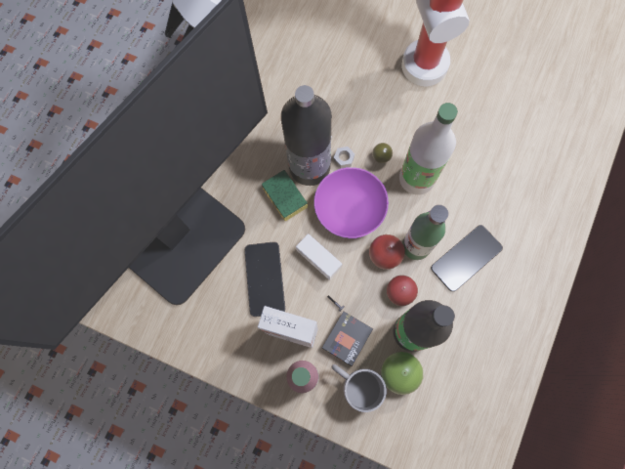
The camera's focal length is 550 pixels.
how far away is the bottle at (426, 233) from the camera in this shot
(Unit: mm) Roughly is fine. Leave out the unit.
962
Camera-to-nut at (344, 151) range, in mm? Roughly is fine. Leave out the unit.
1169
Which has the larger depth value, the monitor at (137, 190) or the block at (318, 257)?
block
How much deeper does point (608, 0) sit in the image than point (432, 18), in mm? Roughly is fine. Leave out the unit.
244
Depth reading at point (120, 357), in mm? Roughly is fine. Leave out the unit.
1935
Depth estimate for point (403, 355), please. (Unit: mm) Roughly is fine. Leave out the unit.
1018
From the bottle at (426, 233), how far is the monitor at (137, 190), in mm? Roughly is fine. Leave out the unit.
483
